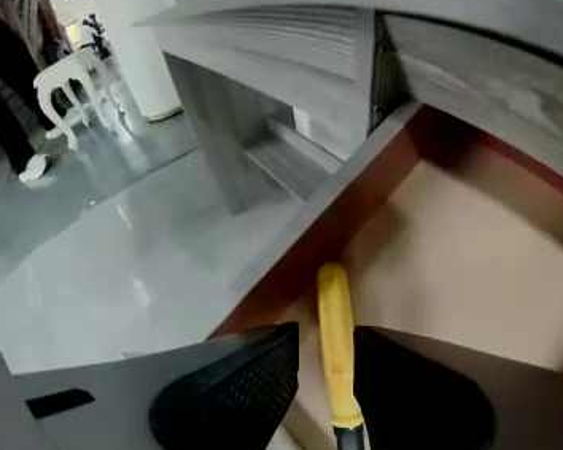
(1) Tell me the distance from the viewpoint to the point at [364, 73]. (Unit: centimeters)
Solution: about 10.0 centimeters
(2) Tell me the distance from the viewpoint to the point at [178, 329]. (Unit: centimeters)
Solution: about 72.3 centimeters
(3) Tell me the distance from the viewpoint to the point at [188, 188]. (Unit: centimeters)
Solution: about 85.0 centimeters
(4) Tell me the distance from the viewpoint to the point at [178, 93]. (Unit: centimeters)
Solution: about 57.2 centimeters
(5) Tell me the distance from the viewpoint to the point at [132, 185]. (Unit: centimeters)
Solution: about 74.3 centimeters
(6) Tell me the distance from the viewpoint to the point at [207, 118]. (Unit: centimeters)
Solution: about 66.2 centimeters
